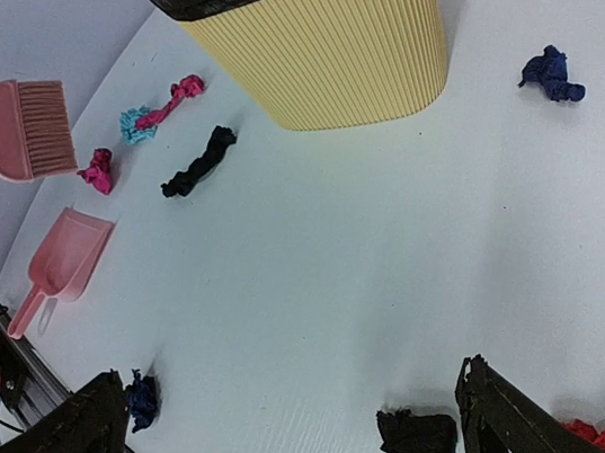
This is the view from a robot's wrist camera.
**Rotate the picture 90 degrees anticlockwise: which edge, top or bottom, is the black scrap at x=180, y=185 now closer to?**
bottom

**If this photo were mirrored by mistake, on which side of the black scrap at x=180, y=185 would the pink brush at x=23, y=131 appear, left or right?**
right

